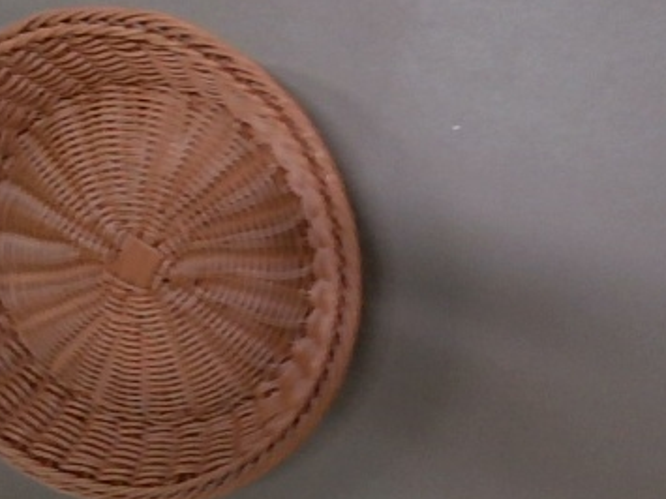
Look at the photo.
Query: Give the depth of the basket seen at <121, 250> relative to the camera. Reply in plain English.
Result: The scene depth at the basket seen at <121, 250> is 0.472 m.
Query: The surface at <629, 453> — depth? Reply in plain English.
Result: The surface at <629, 453> is at a depth of 0.438 m.
Query: What is the depth value of the surface at <14, 361>? Reply in plain English.
Result: Judging by eye, the surface at <14, 361> is 0.496 m from the camera.
Query: Find the real distance, not the image one, between the basket seen at <121, 250> and the surface at <473, 267>. Reply in plain English.
Result: The estimated distance from the surface at <473, 267> to the basket seen at <121, 250> is 0.222 m.
Query: What depth would a depth sensor at the camera report for the surface at <417, 55>? Reply in plain English.
Result: Relative to the camera, the surface at <417, 55> sits at a depth of 0.429 m.
Query: how far is the surface at <169, 306> from the surface at <14, 361> in real life
Reply in plain English.
Result: A straight line from the surface at <14, 361> to the surface at <169, 306> would be 0.116 m long.
